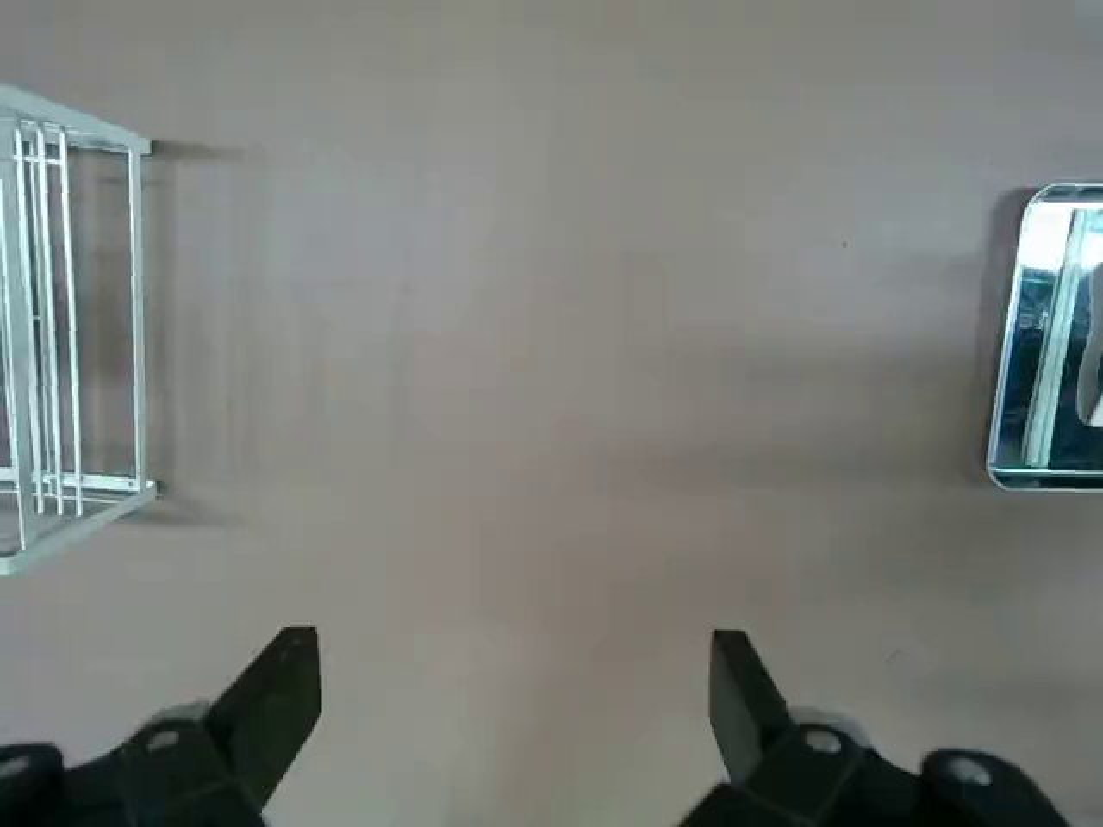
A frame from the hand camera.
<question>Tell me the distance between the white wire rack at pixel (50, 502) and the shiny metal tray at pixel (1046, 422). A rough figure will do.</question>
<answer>90 centimetres</answer>
